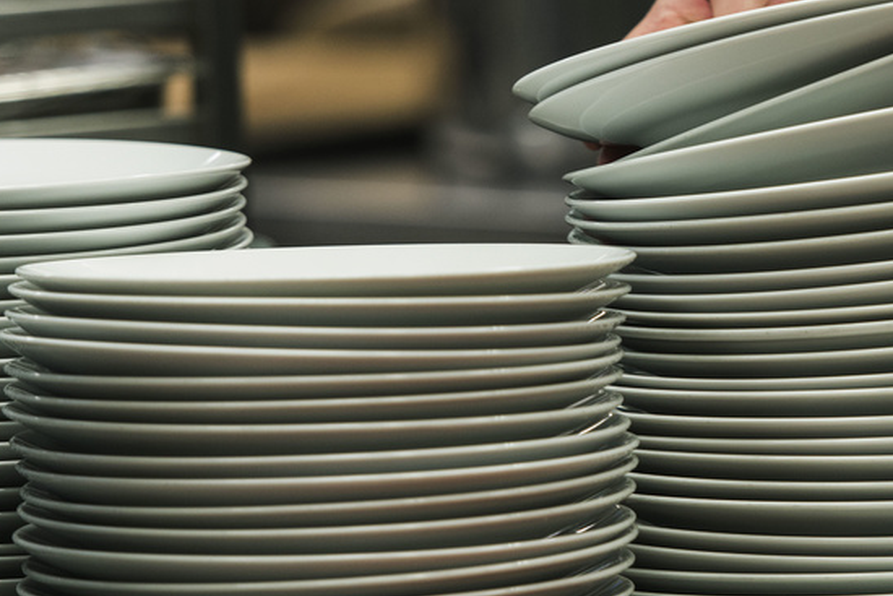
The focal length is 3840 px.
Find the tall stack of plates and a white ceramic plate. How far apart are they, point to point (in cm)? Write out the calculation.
Tall stack of plates: pixel (866, 354), depth ≈ 184.0 cm
White ceramic plate: pixel (286, 359), depth ≈ 170.6 cm
Offset across the image ≈ 25.9 cm
Depth offset = 184.0 - 170.6 = 13.4 cm
Total distance = sqrt(offset across the image^2 + depth offset^2) = sqrt(25.9^2 + 13.4^2) = 29.2 cm
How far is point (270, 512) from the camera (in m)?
1.716
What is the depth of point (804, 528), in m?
1.857
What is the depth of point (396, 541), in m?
1.725
